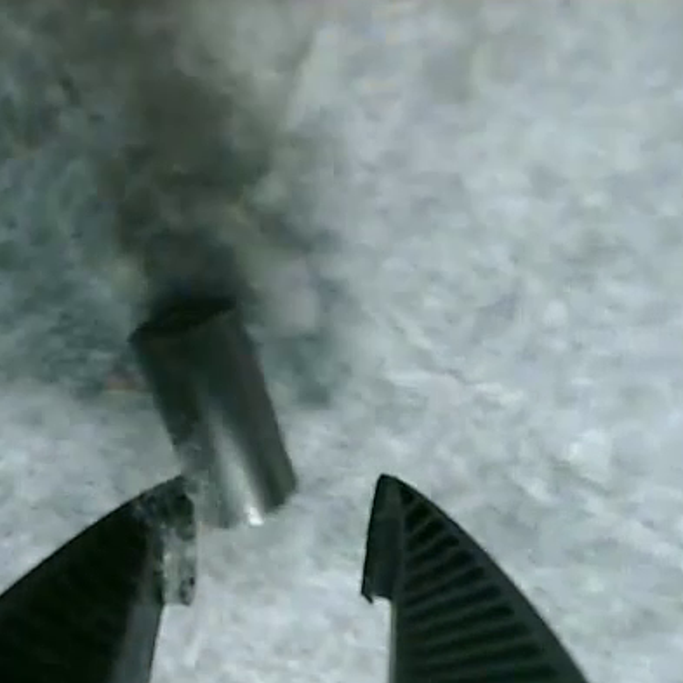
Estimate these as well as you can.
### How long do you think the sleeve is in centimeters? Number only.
4

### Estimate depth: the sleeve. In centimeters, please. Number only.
12

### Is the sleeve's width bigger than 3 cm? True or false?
false

